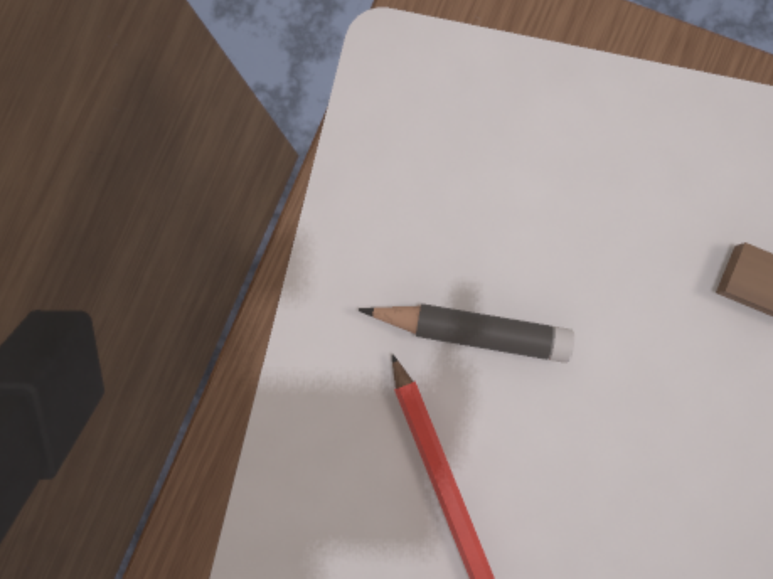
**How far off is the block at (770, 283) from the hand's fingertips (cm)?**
25.9

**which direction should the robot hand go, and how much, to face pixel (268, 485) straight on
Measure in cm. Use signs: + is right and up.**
[-6.4, -17.3]

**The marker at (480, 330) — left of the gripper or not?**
Nope

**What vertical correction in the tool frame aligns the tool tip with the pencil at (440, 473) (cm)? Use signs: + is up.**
-15.9

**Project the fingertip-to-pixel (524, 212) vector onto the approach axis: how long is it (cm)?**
22.6

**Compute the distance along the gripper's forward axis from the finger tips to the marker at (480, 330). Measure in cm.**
18.7

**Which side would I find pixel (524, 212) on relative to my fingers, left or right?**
right

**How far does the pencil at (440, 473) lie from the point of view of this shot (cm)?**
32.5

